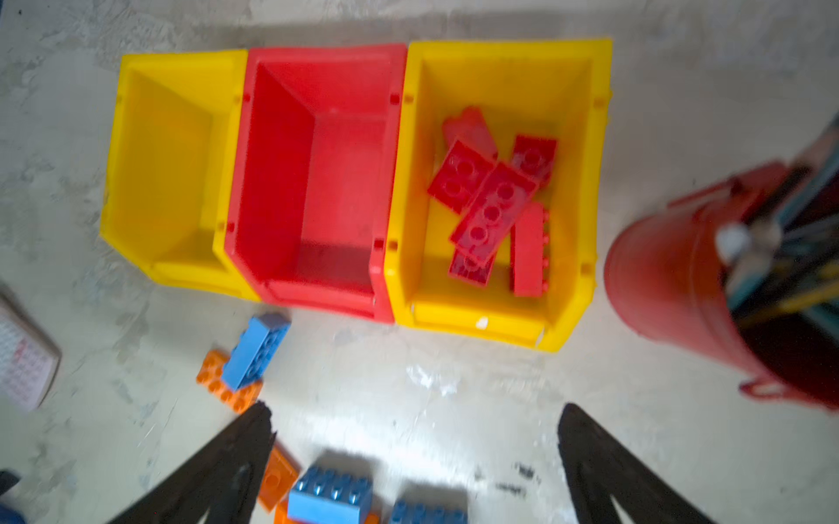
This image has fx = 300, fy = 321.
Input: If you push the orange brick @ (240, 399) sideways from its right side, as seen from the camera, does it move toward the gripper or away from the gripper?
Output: Away from the gripper
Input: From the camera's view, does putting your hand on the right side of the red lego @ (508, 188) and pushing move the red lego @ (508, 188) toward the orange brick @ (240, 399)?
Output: Yes
